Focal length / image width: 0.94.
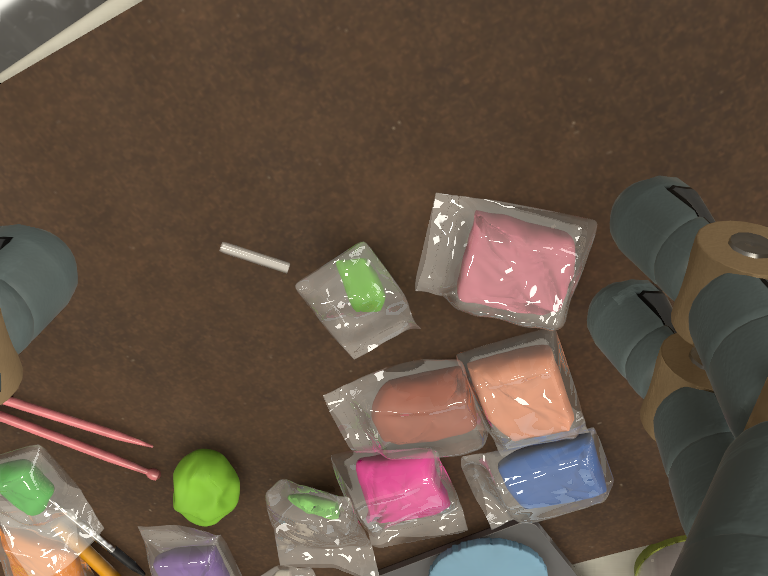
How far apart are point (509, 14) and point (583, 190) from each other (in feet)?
0.276

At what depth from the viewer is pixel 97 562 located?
0.470 metres

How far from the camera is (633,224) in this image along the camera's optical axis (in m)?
0.107

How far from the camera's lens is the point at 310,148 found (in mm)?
316

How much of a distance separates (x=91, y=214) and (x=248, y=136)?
0.284 feet

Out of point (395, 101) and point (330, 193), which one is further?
point (330, 193)

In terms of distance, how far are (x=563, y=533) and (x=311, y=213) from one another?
0.265 m

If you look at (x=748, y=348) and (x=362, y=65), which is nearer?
(x=748, y=348)

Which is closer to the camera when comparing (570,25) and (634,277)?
(570,25)

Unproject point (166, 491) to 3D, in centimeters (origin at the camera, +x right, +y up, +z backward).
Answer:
(-13.2, -12.4, -44.1)

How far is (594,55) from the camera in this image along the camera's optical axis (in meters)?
0.283

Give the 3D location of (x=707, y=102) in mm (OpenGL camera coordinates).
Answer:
(129, 74, -289)

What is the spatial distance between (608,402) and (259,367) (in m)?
0.188

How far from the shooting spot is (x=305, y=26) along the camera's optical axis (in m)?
0.287

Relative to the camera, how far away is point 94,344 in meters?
0.380

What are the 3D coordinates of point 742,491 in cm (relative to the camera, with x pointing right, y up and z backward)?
(3.1, -1.8, -6.3)

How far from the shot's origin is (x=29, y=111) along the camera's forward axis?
0.310 meters

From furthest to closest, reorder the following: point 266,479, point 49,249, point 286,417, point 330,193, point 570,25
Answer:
1. point 266,479
2. point 286,417
3. point 330,193
4. point 570,25
5. point 49,249

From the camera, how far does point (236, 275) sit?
35.3cm

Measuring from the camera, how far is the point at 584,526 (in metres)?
0.448

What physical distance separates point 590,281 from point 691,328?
261 mm

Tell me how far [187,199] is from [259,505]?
20.8 centimetres

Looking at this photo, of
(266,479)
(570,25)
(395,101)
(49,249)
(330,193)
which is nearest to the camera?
(49,249)
